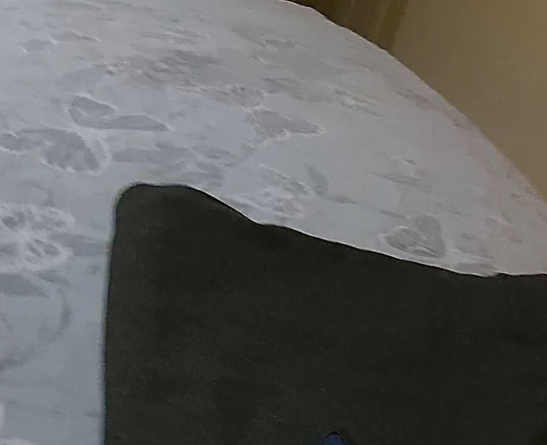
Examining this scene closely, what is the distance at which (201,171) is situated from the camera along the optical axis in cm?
36.3

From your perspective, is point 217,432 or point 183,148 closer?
point 217,432

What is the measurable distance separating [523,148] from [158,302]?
2089 mm

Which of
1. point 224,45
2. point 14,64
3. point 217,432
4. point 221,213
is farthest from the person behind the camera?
point 224,45

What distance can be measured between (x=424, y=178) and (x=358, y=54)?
1.917ft

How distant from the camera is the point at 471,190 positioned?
1.831 feet

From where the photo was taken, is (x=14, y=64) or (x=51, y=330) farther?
(x=14, y=64)

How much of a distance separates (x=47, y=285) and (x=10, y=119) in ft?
0.708

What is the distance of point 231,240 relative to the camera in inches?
9.84

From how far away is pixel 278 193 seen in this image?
0.374 meters

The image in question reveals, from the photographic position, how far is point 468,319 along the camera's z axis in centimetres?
28.4

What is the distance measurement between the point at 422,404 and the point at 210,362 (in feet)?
0.380

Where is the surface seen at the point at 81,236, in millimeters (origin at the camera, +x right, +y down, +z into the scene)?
(-115, 7, 261)

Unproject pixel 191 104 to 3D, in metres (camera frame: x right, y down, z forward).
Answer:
(-0.080, -0.125, 0.469)

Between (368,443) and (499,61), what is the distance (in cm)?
228.5

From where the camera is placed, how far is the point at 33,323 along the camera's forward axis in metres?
0.199

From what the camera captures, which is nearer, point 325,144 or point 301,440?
point 301,440

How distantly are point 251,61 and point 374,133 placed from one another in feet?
0.722

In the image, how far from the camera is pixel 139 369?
174 millimetres

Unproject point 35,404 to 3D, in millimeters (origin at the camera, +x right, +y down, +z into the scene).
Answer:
(-101, 77, 166)

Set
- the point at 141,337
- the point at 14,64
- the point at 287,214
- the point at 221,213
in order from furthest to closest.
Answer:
1. the point at 14,64
2. the point at 287,214
3. the point at 221,213
4. the point at 141,337

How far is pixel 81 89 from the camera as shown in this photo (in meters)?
0.436

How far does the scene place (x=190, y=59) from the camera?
600 millimetres
